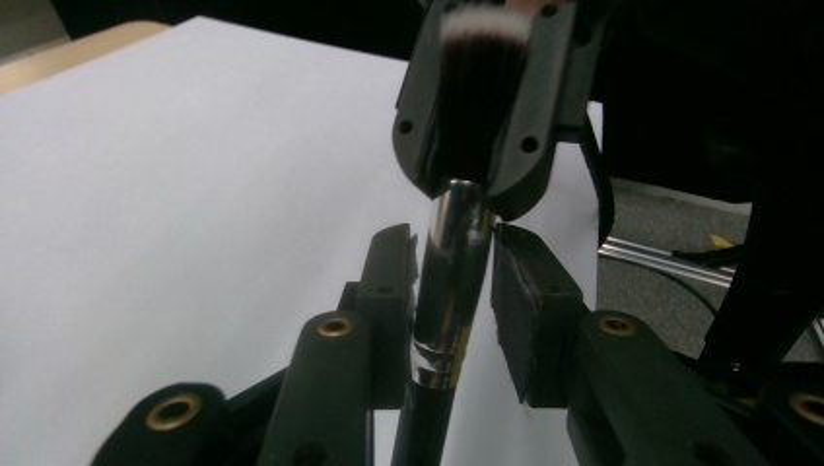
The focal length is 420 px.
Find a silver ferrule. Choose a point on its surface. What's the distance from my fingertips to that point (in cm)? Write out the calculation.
Where the fingertips would meet: at (448, 260), depth ~ 11.4 cm
Silver ferrule: at (455, 255), depth ~ 8.0 cm
Forward = object depth - fingertip depth = 8.0 - 11.4 = -3.4 cm
Right of the fingertips ~ -0.1 cm
Down from the fingertips ~ -0.3 cm
Total distance = sqrt(forward**2 + right**2 + down**2) = sqrt((-3.4)**2 + (-0.1)**2 + (-0.3)**2) = 3.4 cm
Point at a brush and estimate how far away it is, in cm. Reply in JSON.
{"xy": [484, 30], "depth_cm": 8.2}
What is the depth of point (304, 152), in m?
0.34
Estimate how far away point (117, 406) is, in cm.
18.4
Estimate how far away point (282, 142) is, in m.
0.34
